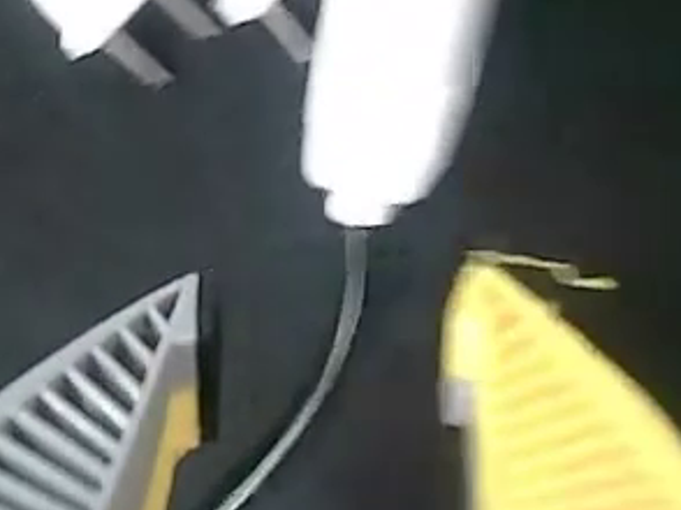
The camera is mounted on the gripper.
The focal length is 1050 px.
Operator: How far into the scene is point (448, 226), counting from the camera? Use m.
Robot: 0.203 meters.
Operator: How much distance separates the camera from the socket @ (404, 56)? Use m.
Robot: 0.175 meters.
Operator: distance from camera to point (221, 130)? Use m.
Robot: 0.199 meters.
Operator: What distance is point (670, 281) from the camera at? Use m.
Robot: 0.205 meters.
